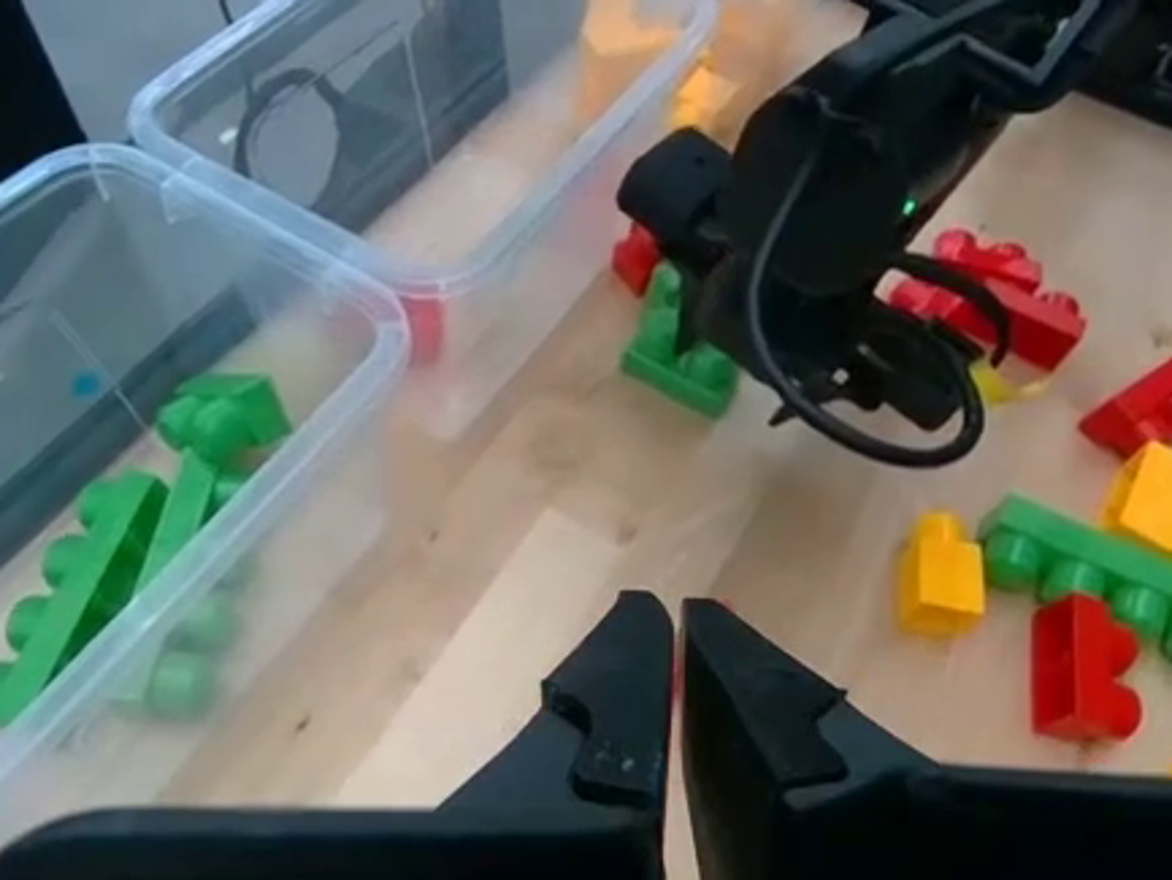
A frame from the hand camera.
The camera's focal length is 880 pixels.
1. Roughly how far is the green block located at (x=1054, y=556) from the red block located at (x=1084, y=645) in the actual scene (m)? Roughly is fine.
0.05 m.
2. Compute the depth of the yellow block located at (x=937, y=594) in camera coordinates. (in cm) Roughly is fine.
41 cm.
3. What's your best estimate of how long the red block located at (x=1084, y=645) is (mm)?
67 mm.
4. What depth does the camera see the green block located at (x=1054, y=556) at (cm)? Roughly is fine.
43 cm.
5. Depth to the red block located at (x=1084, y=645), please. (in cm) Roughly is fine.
40 cm.
